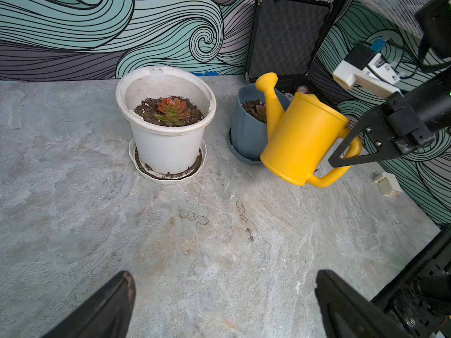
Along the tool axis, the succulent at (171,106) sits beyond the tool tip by 30.5 cm.
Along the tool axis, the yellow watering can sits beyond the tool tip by 22.3 cm.
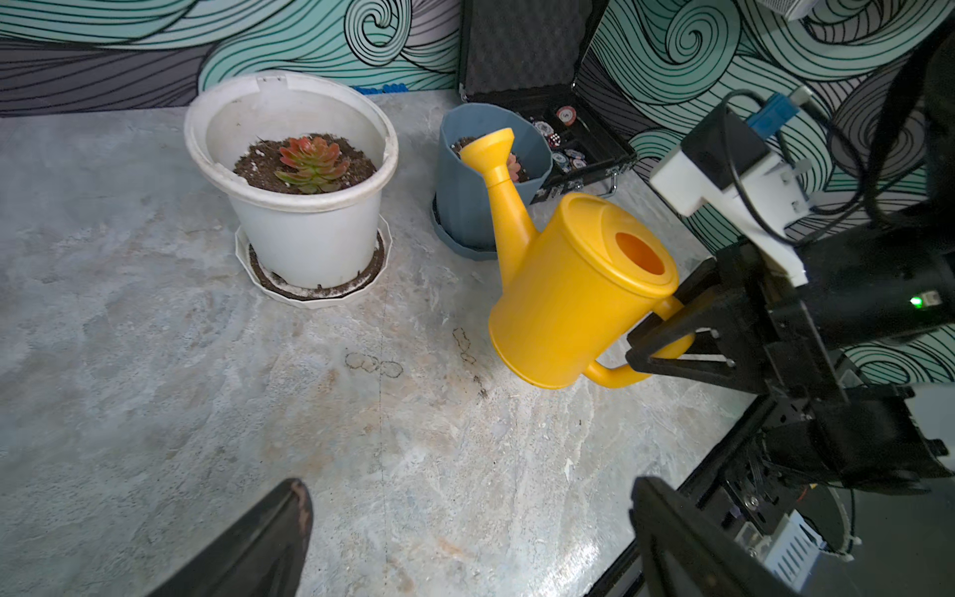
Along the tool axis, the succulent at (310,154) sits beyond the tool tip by 28.0 cm.
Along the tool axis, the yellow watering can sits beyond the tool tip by 13.0 cm.
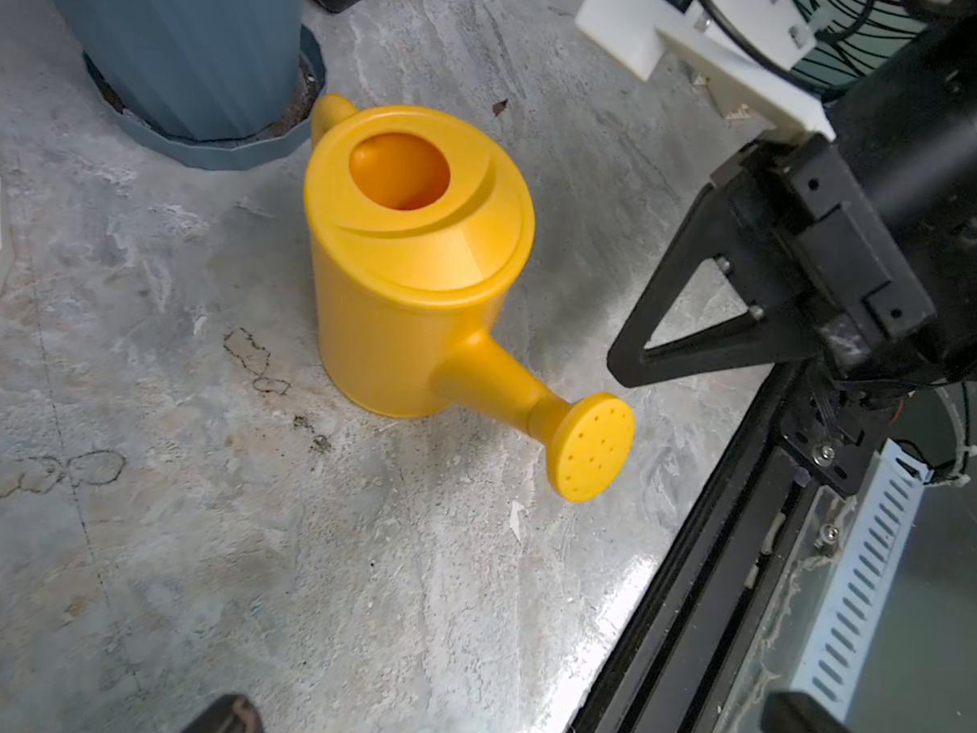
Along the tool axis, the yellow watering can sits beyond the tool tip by 14.4 cm.
